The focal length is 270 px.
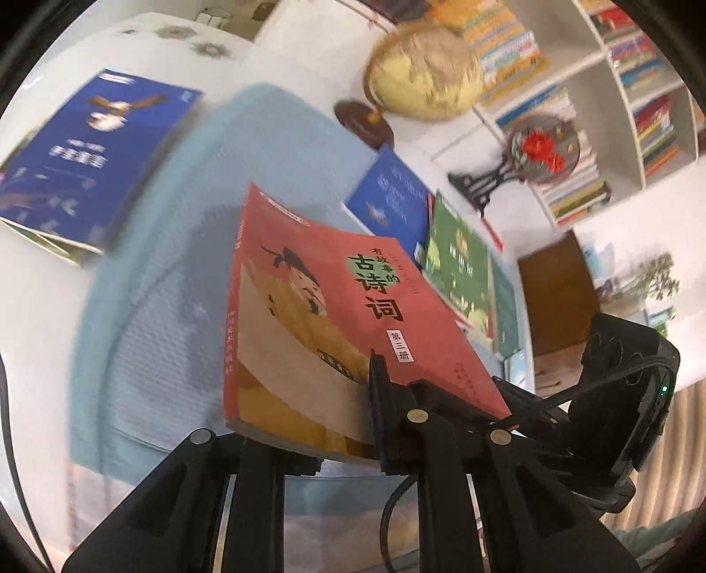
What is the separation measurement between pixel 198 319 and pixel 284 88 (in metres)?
0.387

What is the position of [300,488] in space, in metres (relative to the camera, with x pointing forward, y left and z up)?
(0.172, 0.040, -0.154)

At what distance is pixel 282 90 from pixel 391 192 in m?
0.241

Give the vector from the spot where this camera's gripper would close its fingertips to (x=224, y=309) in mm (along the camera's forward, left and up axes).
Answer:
(57, 94, 24)

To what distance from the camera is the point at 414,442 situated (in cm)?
7.5

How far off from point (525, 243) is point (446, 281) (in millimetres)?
621

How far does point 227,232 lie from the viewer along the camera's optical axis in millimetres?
206

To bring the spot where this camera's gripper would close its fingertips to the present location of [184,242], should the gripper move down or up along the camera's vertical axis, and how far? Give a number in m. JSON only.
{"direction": "up", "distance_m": 0.075}

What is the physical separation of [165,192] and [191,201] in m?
0.026

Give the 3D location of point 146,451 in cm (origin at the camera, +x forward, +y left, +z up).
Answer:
(11.7, 13.4, -10.3)

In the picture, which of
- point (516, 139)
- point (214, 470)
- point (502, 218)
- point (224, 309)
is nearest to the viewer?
point (214, 470)

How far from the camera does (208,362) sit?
0.168 metres

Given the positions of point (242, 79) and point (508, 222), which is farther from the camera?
point (508, 222)

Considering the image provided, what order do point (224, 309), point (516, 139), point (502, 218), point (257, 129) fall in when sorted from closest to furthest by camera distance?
point (224, 309) → point (257, 129) → point (516, 139) → point (502, 218)

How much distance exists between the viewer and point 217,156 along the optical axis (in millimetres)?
218

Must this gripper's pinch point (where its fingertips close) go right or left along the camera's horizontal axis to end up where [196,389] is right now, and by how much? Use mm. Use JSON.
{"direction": "left", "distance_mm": 105}

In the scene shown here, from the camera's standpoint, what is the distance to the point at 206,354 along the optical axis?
16.8cm

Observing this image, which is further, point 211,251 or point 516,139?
point 516,139

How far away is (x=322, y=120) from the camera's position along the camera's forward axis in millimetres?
346

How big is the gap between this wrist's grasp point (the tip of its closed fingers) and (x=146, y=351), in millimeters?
136

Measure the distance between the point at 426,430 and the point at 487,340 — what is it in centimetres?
39.8

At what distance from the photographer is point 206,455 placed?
0.061m

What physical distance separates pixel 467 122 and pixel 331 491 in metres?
0.678

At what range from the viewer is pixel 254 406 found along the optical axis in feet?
0.210

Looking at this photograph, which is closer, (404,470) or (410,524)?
(404,470)

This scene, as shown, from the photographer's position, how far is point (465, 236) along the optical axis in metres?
0.464

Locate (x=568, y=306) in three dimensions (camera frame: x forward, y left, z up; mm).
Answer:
(615, -650, -38)
